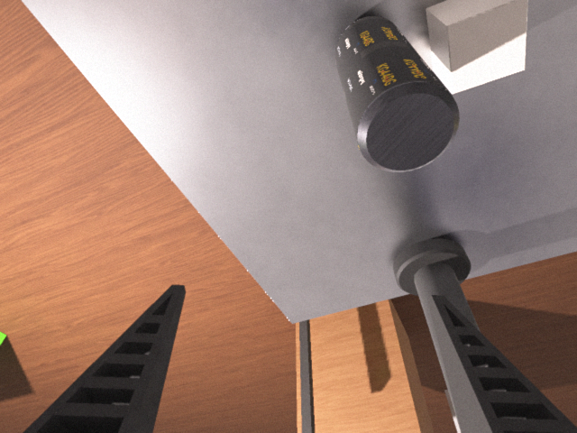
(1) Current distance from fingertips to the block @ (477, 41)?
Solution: 21.6 centimetres from the fingertips.
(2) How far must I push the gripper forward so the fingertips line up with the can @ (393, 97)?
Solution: Something like 9.3 centimetres.
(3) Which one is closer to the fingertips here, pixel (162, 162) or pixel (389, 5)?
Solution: Go with pixel (389, 5).
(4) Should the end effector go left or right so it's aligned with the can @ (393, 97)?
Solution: right
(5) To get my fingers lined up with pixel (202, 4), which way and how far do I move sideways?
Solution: Probably 7.4 centimetres left.
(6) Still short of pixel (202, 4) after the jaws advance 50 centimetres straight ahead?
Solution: no
